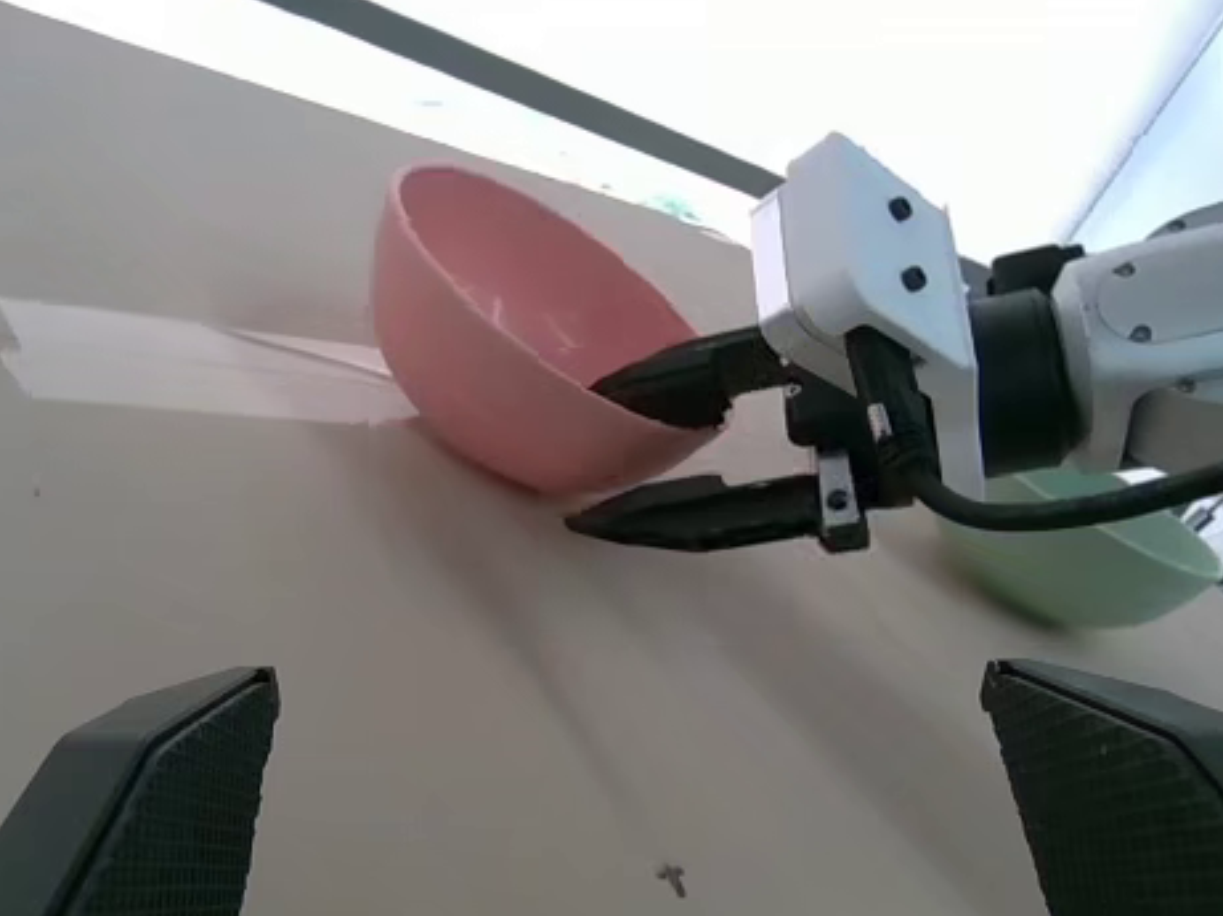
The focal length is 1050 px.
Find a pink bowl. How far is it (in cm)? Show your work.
Location: (523, 351)
Edges: (378, 241), (684, 456)
Apparent span = √((684 - 378)² + (456 - 241)²) = 374 px
Physical span ≈ 11.7 cm
Depth = focal length × physical span / apparent span = 1050 × 11.7 / 374 = 32.8 cm
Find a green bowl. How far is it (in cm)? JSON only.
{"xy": [1118, 574], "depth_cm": 44.3}
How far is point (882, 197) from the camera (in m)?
0.25
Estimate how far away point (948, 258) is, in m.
0.26
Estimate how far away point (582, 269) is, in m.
0.41
